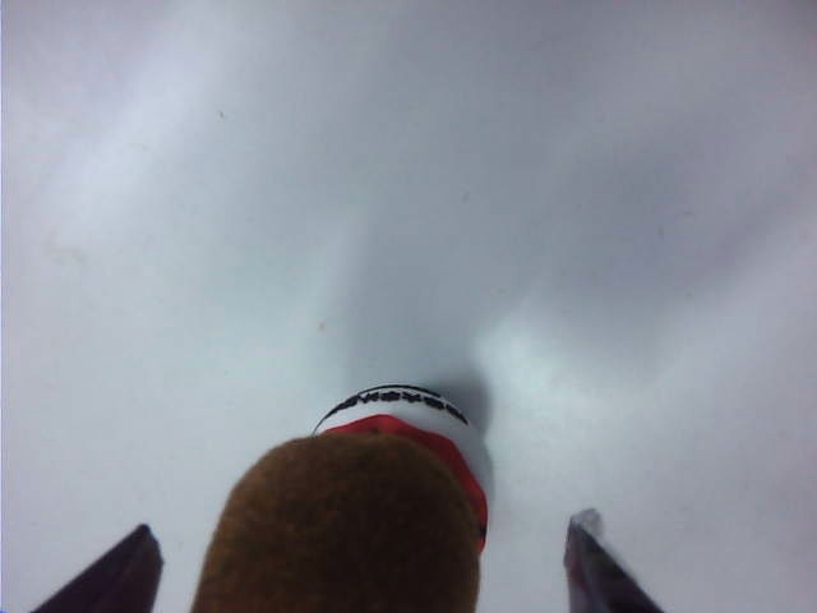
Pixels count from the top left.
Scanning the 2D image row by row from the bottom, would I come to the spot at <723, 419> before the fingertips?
No.
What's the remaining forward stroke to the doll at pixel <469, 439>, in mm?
Around 62 millimeters to go.
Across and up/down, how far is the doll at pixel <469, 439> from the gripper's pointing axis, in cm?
Move 2.3 centimeters to the right and 4.0 centimeters down.
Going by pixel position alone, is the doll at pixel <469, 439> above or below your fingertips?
In the picture, the doll at pixel <469, 439> is above the fingertips.
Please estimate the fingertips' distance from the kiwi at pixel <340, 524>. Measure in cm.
Distance is 0.6 centimeters.
